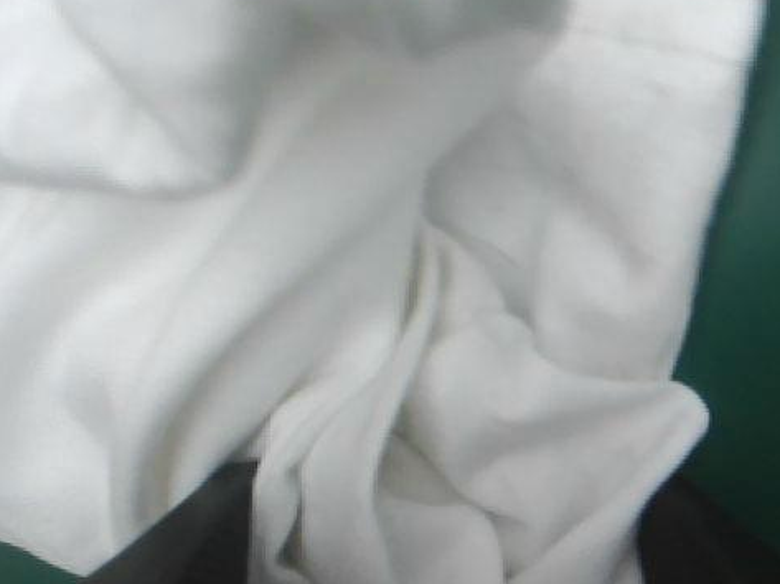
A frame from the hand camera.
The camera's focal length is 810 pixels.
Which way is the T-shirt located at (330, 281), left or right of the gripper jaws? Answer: left
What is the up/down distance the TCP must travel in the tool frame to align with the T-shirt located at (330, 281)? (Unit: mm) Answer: up 37 millimeters
